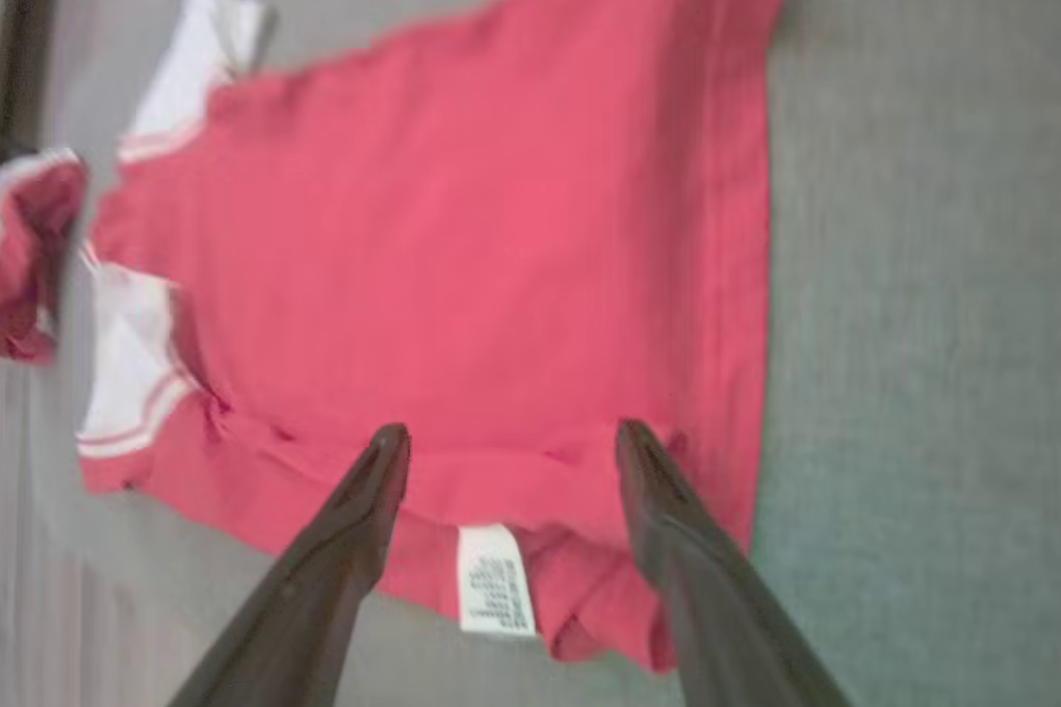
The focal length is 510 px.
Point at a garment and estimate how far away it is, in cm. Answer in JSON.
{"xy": [461, 241], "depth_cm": 19.2}
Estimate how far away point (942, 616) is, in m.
0.126
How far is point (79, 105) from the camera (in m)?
0.456
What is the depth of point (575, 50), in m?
0.164
